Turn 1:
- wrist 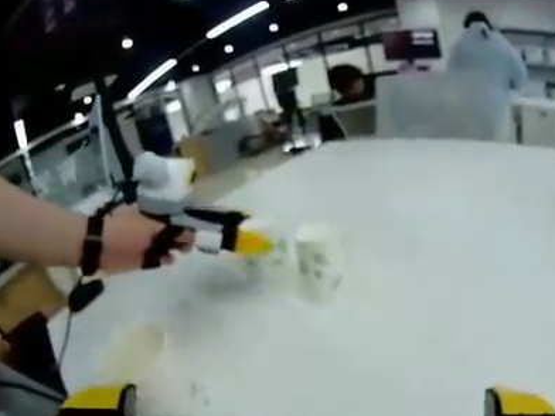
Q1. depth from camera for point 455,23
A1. Roughly 341.8 cm.

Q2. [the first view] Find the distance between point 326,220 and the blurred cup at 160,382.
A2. Roughly 43.0 cm in a straight line.

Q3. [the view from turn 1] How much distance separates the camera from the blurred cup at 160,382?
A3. It's 17.8 cm away.

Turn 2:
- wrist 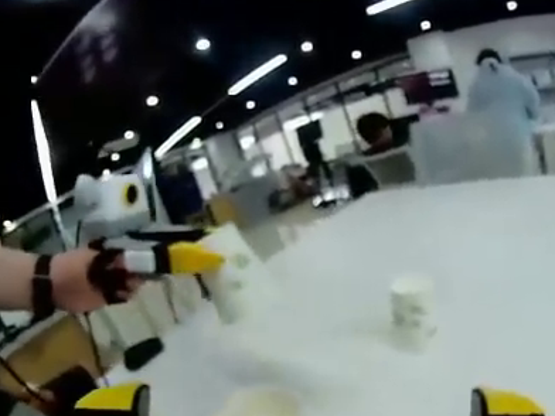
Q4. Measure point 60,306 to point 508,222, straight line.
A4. About 81.5 cm, straight-line.

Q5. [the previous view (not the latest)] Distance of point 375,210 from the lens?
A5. Around 54.3 cm.

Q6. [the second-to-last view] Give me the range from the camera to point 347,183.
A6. It's 72.1 cm away.

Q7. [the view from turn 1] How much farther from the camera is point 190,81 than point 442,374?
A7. The gap is 527.2 cm.

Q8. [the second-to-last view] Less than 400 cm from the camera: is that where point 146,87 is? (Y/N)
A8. N

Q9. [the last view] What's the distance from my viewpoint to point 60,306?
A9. 27.6 cm from the camera.

